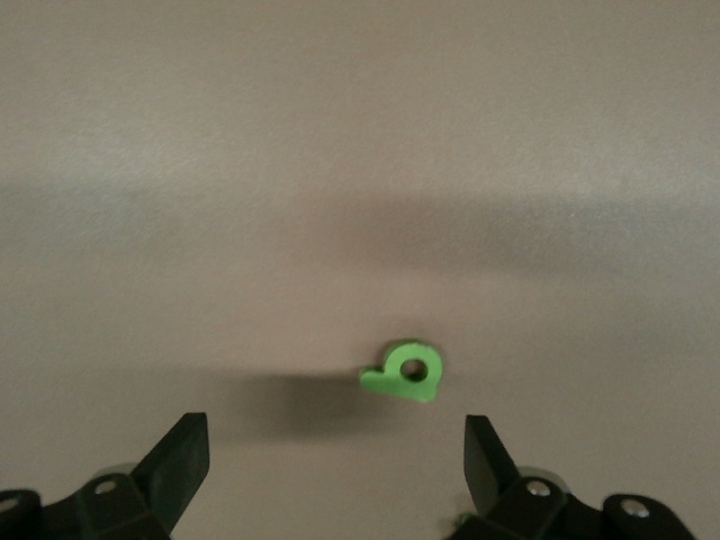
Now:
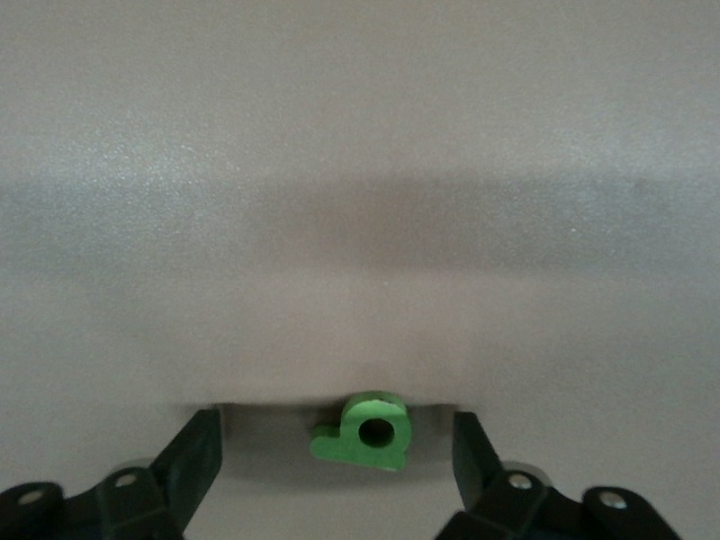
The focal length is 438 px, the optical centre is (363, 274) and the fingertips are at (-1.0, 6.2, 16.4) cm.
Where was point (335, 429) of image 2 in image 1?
[379, 368]
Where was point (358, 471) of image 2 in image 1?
[396, 404]
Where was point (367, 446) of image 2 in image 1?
[406, 380]
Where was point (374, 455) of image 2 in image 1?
[411, 388]
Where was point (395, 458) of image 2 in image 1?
[428, 391]
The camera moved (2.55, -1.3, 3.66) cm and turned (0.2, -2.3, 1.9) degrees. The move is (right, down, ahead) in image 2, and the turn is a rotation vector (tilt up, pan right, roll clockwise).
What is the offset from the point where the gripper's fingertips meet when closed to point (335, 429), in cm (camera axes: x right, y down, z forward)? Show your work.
Same point in image 1: (379, 368)
Lens distortion: small
Corrected for the turn = (379, 368) rotated by (-0.2, 2.3, -1.9) degrees = (400, 369)
Shift in x = 400 - 335 = 65 px
Pixels from centre = 400 - 363 = 37 px
Depth = (focal length · move right - pixels from centre · move ahead) / shift = (438 · 2.55 - 37 · 3.66) / 65 = (1116.9 - 135.42) / 65 = 981.48 / 65 = 15.1 cm
Right of the camera = (x - centre x) · depth / focal length = (335 - 363) · 15.1 / 438 = -1.0 cm
Down from the camera = (y - centre y) · depth / focal length = (429 - 274) · 15.1 / 438 = 5.3 cm
Offset = (right, down, depth) - fingertips = (-1.0, 5.3, 15.1) - (-1.0, 6.2, 16.4) = (0.0, -0.9, -1.3) cm
Between the fingers? yes
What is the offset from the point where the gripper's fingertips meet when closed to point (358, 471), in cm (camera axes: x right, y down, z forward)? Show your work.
Same point in image 1: (396, 404)
Lens distortion: small
Corrected for the turn = (396, 404) rotated by (-0.2, 2.3, -1.9) degrees = (418, 405)
Shift in y = 405 - 471 = -66 px
Pixels from centre = 405 - 274 = 131 px
Depth = (focal length · move down - pixels from centre · move ahead) / shift = (438 · (-1.3) - 131 · 3.66) / (-66) = (-569.4 - 479.46) / (-66) = -1048.86 / (-66) = 15.9 cm
Right of the camera = (x - centre x) · depth / focal length = (358 - 363) · 15.9 / 438 = -0.2 cm
Down from the camera = (y - centre y) · depth / focal length = (471 - 274) · 15.9 / 438 = 7.2 cm
Offset = (right, down, depth) - fingertips = (-0.2, 7.2, 15.9) - (-1.0, 6.2, 16.4) = (0.8, 1.0, -0.5) cm
Between the fingers? yes
